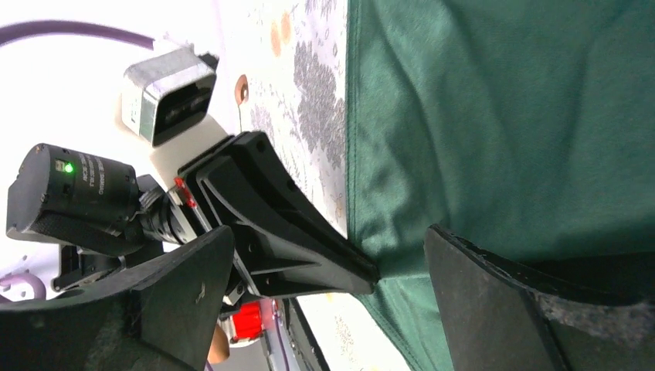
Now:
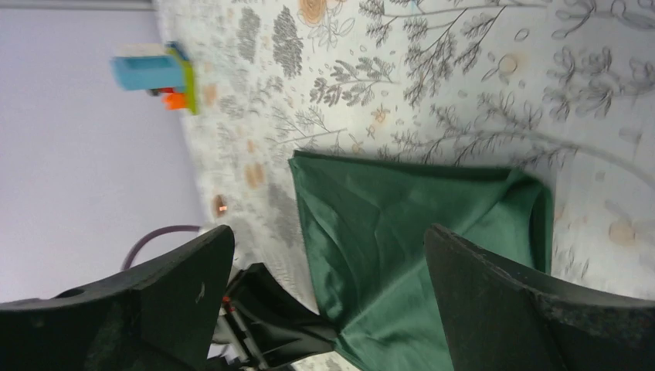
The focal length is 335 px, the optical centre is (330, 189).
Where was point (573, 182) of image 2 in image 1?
out of view
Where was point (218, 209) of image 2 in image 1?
[241, 94]
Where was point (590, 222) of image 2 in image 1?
out of view
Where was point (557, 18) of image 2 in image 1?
out of view
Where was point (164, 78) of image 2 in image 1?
out of view
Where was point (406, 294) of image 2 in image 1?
hidden
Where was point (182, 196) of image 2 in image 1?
hidden
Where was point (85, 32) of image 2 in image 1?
out of view
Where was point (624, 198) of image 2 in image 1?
out of view
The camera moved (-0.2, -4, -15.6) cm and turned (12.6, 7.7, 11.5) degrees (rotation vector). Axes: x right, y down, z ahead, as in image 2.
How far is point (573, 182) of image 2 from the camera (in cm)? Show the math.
Same point in image 1: out of view, so can't triangulate
Estimated depth ≈ 15.1 cm
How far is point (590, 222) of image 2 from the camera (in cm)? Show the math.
Same point in image 1: out of view, so can't triangulate
Estimated depth ≈ 15.0 cm
